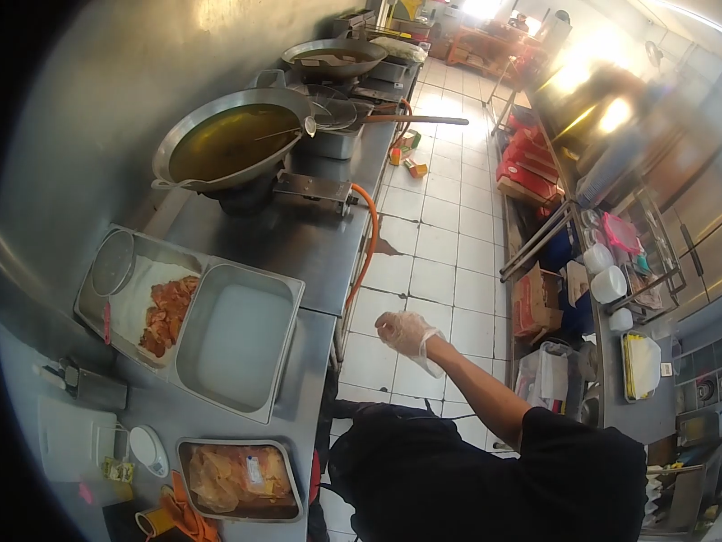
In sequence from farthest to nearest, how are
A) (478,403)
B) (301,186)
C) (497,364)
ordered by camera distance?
(497,364) > (301,186) > (478,403)

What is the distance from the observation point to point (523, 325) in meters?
1.344

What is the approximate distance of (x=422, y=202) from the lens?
2.079 metres

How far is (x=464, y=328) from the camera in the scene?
162.4cm

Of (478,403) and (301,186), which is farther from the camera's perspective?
(301,186)

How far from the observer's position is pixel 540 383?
1.058m

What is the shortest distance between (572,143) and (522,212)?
834mm

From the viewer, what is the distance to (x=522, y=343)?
138.0 cm

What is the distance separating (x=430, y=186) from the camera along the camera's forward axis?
217.4cm

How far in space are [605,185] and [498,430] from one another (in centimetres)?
127.2

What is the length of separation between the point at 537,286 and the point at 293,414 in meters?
1.321

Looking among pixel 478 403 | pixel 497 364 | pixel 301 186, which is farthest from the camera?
pixel 497 364

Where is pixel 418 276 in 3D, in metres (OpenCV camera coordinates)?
(0.371, 0.039, 1.765)

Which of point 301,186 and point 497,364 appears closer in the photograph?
point 301,186

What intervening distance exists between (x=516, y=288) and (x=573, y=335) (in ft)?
2.153

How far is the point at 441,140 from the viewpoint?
2.583 metres

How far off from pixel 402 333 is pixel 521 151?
7.330 feet

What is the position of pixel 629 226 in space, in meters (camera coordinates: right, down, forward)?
(1.308, -0.227, 0.873)

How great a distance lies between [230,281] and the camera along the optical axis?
653mm

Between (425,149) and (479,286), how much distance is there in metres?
1.460

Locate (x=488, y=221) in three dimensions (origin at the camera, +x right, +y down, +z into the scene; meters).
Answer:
(1.001, -0.402, 2.011)

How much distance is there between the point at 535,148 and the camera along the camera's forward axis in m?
1.961
